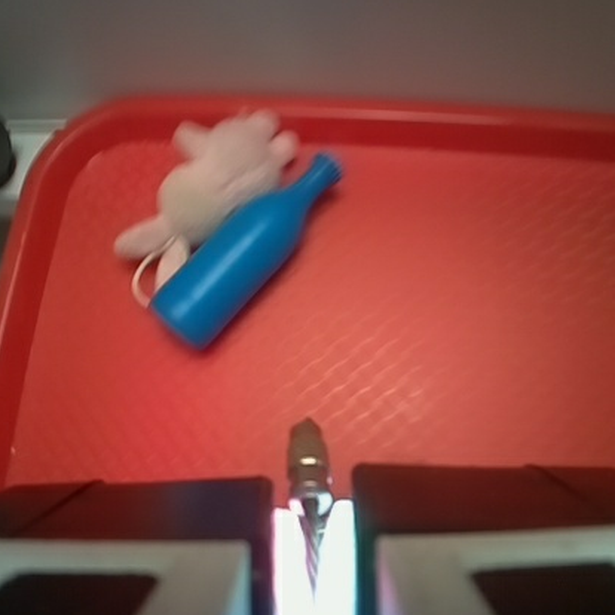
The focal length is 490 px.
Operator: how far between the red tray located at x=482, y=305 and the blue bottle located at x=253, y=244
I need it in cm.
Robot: 11.6
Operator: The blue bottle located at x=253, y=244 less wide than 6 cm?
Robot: yes
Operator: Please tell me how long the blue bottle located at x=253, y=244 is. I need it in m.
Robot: 0.119
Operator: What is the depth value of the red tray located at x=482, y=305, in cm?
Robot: 24.1
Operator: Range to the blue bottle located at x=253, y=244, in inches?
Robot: 9.1
